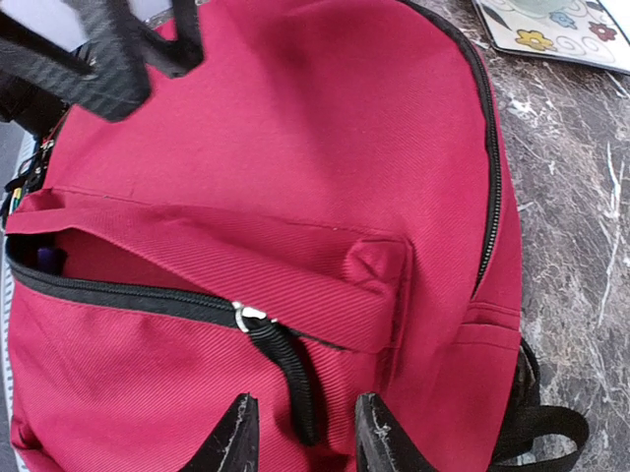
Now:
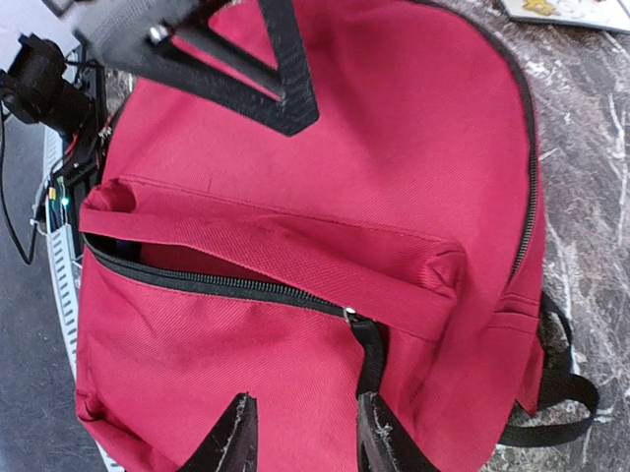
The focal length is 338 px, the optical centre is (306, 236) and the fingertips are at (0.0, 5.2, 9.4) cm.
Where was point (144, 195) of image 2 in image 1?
[72, 203]
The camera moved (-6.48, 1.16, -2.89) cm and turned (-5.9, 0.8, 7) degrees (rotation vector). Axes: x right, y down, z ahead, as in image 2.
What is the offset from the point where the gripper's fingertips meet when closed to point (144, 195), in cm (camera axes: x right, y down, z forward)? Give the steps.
Match in image 1: (72, 203)
Lens distortion: too large to triangulate
Estimated depth ≈ 20.5 cm
Right of the camera ≈ -10.7 cm
Down from the camera ≈ -2.7 cm
Offset = (right, down, depth) − fingertips = (-10.7, -2.7, 20.5) − (0.0, 5.2, 9.4) = (-10.7, -7.9, 11.1) cm
Between the fingers? no
